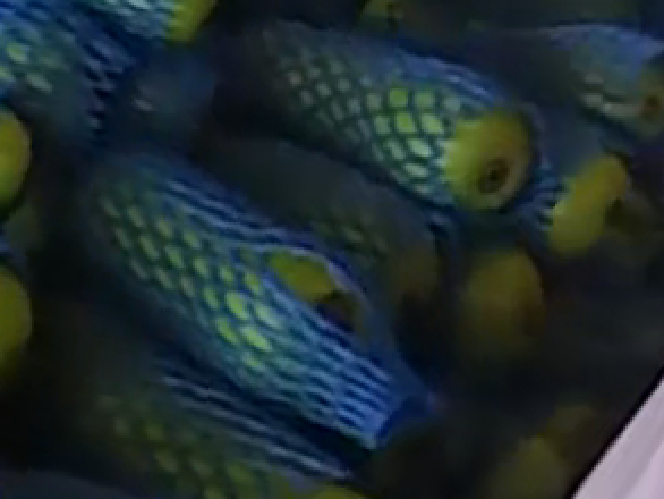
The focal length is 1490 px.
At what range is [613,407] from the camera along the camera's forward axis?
854mm

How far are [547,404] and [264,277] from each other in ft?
0.91

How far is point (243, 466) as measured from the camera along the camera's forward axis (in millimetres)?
592

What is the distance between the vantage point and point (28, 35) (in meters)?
0.68

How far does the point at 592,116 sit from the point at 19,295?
0.36 meters

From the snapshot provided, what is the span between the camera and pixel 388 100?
75.4cm

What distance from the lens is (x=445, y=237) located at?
0.71 metres

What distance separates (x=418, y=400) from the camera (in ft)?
2.05

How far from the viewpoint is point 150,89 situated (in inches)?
30.26

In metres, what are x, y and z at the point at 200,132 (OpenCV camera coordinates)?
(-0.069, -0.061, 0.777)

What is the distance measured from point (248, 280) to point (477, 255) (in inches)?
5.79

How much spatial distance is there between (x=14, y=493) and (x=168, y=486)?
6.8 cm

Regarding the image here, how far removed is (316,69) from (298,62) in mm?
15

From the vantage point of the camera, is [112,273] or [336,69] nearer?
[112,273]

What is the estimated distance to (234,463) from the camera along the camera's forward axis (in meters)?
0.59

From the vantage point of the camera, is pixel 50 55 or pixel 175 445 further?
pixel 50 55

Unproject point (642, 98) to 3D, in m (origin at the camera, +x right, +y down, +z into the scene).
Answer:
(0.171, -0.083, 0.825)

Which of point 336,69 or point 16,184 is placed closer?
point 16,184

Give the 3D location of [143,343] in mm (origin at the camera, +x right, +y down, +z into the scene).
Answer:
(-83, 41, 652)

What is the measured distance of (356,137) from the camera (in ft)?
2.54

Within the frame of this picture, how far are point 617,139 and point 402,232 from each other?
0.17 metres

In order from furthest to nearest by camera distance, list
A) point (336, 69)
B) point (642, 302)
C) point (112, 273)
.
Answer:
1. point (642, 302)
2. point (336, 69)
3. point (112, 273)

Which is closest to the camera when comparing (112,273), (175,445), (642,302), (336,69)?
(175,445)
